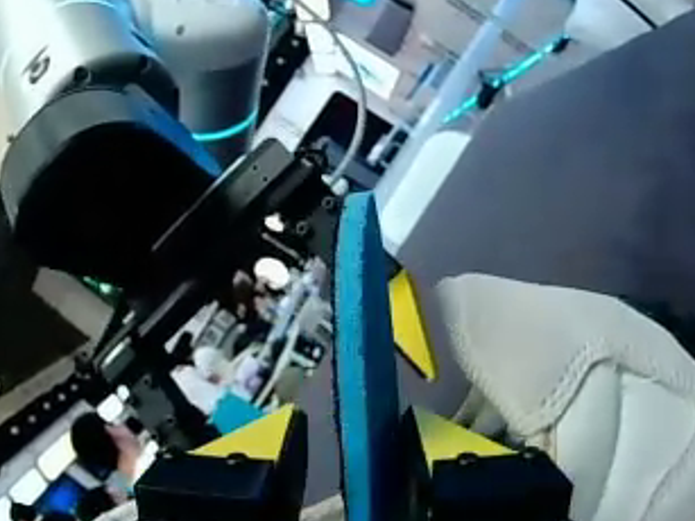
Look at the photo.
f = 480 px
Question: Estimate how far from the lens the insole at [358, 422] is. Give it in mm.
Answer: 95 millimeters

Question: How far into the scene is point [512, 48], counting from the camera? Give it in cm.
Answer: 376.2 centimeters

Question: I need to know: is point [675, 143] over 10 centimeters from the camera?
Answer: Yes

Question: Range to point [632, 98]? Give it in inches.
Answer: 13.0 inches

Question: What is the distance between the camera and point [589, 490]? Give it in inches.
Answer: 3.2 inches

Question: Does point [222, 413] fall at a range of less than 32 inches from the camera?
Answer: Yes

